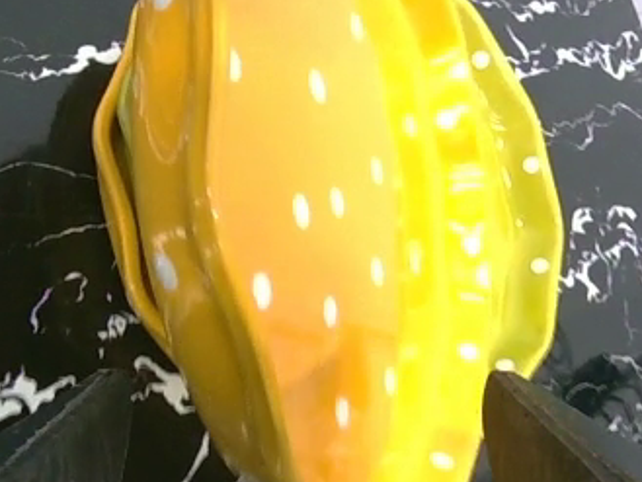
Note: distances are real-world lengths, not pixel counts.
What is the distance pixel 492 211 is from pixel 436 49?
0.225 feet

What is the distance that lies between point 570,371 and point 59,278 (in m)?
0.259

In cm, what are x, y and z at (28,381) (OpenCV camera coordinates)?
(-8.1, 3.9, 20.8)

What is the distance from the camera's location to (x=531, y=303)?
0.310 metres

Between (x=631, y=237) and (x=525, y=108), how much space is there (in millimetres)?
177

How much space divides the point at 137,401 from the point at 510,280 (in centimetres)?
16.1

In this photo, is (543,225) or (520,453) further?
(543,225)

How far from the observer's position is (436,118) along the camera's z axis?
0.908ft

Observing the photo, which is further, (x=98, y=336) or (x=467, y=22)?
(x=467, y=22)

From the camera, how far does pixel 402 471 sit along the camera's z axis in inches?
8.26

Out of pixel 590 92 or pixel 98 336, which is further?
pixel 590 92

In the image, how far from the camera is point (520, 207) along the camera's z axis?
0.327m

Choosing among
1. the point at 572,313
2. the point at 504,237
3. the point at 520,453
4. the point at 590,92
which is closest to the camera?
the point at 520,453

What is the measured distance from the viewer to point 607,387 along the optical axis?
395mm

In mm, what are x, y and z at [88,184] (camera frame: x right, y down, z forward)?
(-73, -18, 241)

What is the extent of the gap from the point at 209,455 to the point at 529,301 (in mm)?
147

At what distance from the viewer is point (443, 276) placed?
0.262 m

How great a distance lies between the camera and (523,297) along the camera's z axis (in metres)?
0.311

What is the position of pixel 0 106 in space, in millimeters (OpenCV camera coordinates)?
(-96, -40, 230)

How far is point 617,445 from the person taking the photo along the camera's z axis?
0.101 metres

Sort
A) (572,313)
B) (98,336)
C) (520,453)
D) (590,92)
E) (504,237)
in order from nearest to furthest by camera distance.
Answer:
(520,453) → (98,336) → (504,237) → (572,313) → (590,92)

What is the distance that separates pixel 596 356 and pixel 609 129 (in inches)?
6.51

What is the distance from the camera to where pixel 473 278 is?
27.3cm
